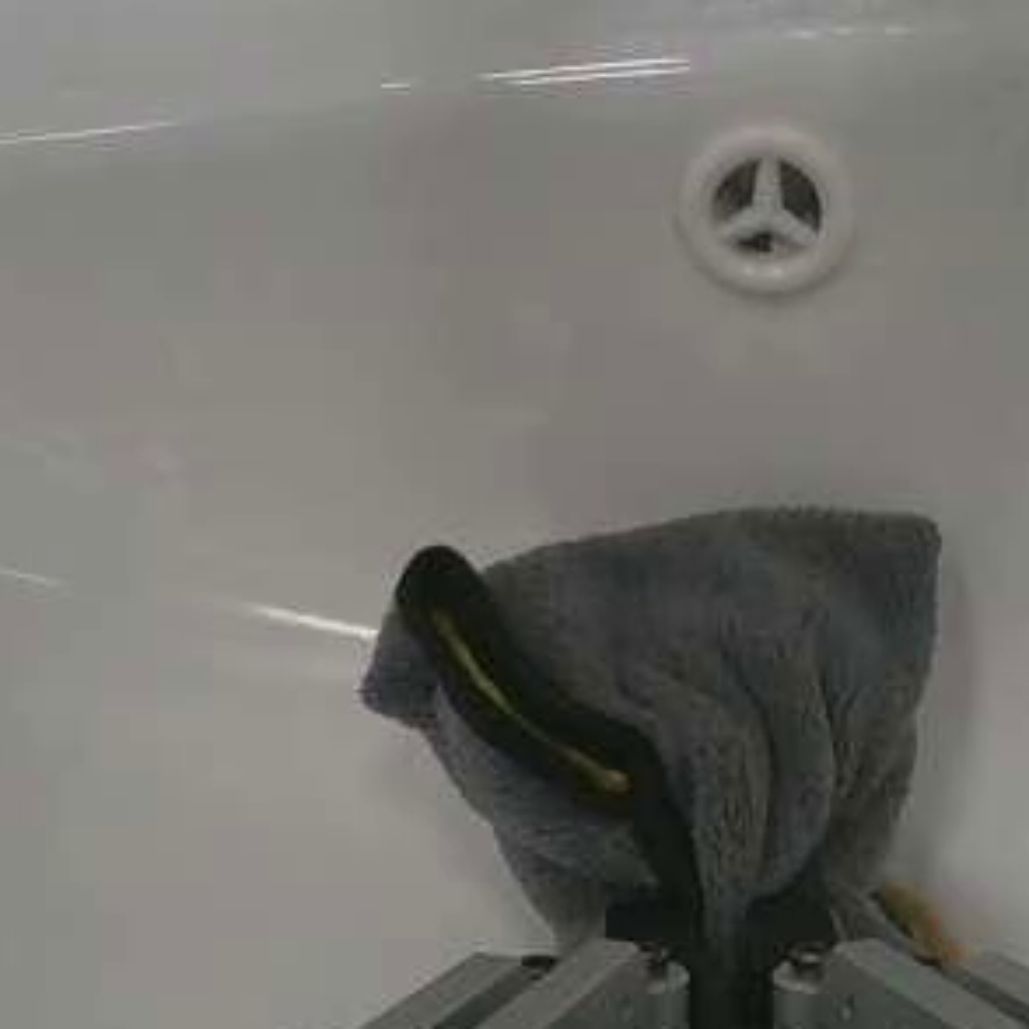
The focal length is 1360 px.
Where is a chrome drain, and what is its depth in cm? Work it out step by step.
Pixel: (768, 190)
Edge pixels: (680, 211), (848, 211)
Apparent span = 848 - 680 = 168 px
Actual span ~ 2.8 cm
Depth = focal length * actual span / apparent span = 1360 * 2.8 / 168 = 22.7 cm
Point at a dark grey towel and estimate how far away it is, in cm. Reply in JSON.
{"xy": [757, 638], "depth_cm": 19.3}
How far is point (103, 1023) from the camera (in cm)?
24.9
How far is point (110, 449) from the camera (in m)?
0.27
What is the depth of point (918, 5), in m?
0.22
